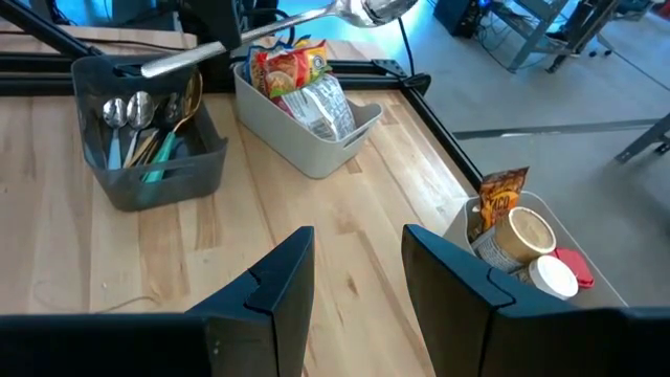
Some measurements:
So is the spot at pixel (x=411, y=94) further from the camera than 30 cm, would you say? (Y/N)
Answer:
Y.
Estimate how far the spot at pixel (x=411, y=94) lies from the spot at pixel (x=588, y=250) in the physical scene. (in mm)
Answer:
approx 1741 mm
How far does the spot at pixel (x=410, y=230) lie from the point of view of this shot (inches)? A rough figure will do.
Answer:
Estimated at 4 in.
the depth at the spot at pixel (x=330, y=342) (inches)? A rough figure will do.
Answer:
Depth: 14 in.
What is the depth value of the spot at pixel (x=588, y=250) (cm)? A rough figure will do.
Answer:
That's 181 cm.
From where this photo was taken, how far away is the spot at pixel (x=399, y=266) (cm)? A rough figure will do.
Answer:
I'd estimate 43 cm.
